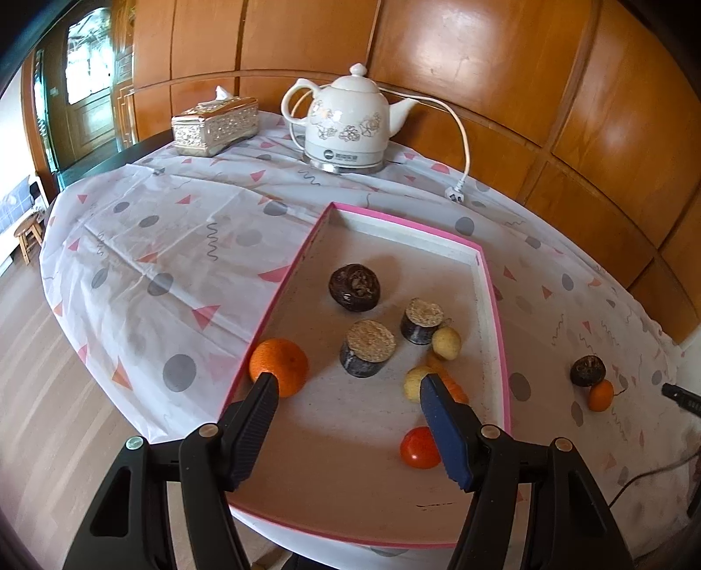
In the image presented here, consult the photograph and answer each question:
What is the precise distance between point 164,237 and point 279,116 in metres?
0.470

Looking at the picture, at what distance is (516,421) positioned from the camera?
0.609 feet

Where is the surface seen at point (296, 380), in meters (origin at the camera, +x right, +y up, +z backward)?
(-0.031, -0.045, -0.154)

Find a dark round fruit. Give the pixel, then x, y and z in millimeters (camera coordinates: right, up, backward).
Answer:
(355, 287), at (6, 13, -215)

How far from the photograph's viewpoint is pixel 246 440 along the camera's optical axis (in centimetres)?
7.4

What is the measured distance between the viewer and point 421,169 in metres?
0.461

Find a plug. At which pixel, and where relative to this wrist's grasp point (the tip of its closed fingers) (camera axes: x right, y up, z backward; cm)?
(456, 193), offset (17.7, 21.6, -25.8)

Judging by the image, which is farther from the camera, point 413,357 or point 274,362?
point 413,357

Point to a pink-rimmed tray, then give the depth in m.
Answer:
(284, 290), 0.208 m

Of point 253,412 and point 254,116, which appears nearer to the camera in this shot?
point 253,412

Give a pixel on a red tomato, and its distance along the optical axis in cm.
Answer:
[419,447], 14.4 cm

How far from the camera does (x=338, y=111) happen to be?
0.336 meters

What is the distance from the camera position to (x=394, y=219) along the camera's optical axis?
0.289 metres

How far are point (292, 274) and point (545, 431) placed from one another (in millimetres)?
276

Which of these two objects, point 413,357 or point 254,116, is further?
point 254,116

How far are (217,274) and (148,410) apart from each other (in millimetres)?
140

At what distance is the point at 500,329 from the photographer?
0.680 feet

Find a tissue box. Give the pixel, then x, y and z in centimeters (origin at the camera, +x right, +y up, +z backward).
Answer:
(215, 125), at (-25.2, 33.9, -38.1)

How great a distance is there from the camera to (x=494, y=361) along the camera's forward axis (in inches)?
7.70

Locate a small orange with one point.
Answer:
(600, 395)

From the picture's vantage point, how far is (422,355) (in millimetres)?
212

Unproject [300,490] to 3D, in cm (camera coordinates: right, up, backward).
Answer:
(-2.9, -11.4, -13.5)

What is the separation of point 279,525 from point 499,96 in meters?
0.613
